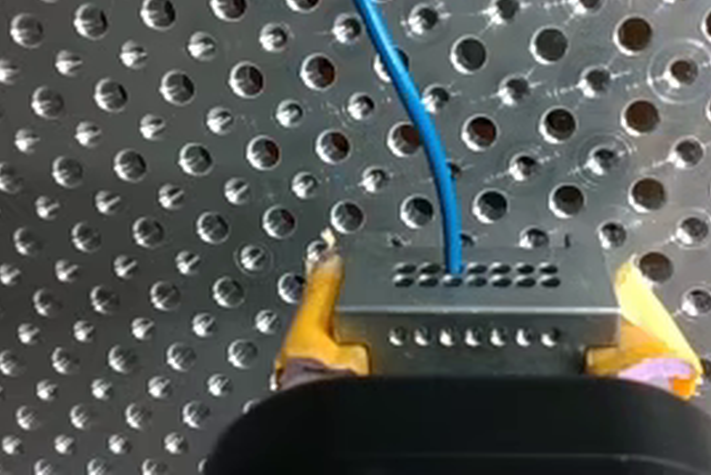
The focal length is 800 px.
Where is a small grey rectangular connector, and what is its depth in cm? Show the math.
Location: (513, 317)
Opposite edges: (338, 308), (619, 312)
Size in the image = sqrt((619 - 338)^2 + (312 - 308)^2) = 281 px
Actual size ≈ 4.3 cm
Distance from the camera = focal length * actual size / size in the image = 800 * 4.3 / 281 = 12.2 cm
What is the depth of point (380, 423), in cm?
8.2
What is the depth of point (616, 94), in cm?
19.5
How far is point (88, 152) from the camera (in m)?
0.226
